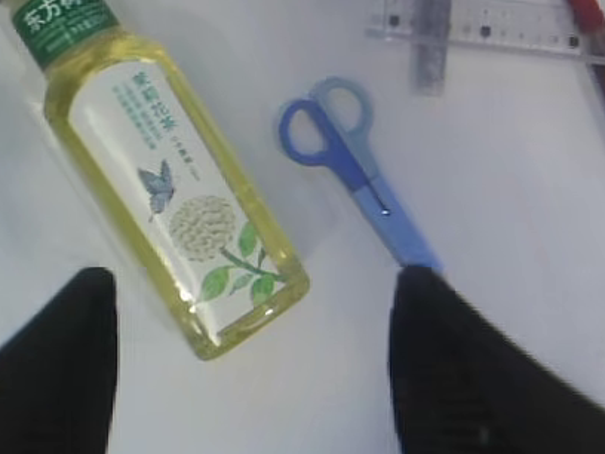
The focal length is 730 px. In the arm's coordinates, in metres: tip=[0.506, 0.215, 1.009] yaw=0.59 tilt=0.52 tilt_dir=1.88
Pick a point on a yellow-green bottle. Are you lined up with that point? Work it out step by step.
Yellow-green bottle: pixel (150, 135)
Where the gripper would land: (179, 260)
Offset right in the picture: about -0.013 m
Offset up in the picture: about 0.050 m
Picture right, in the arm's axes = (cos(yaw), sin(yaw)) = (cos(0.59), sin(0.59)) = (0.831, 0.556)
Picture up, in the arm's axes = (-sin(yaw), cos(yaw)) = (-0.556, 0.831)
Move = offset right * picture right + offset up * picture up = -0.013 * (0.831, 0.556) + 0.050 * (-0.556, 0.831) = (-0.039, 0.034) m
New position = tip + move = (0.506, 0.215) + (-0.039, 0.034) = (0.467, 0.249) m
Length of the move = sqrt((-0.039)^2 + 0.034^2) = 0.052 m
Lined up (within 0.02 m)? 0.052 >= 0.02, so no
